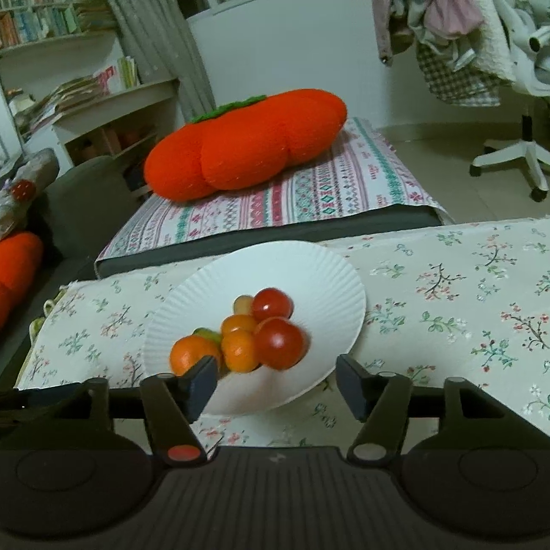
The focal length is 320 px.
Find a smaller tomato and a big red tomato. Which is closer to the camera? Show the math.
Smaller tomato: at (273, 303), depth ≈ 29.1 cm
Big red tomato: at (280, 343), depth ≈ 23.5 cm
Compare the depths: 23.5 < 29.1
Closer to the camera: big red tomato
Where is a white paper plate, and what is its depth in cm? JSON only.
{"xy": [321, 279], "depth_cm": 30.3}
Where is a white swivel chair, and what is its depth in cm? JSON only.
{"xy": [529, 157], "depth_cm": 88.0}
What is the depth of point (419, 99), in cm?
141.6
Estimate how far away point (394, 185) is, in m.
0.374
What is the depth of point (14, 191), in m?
0.421
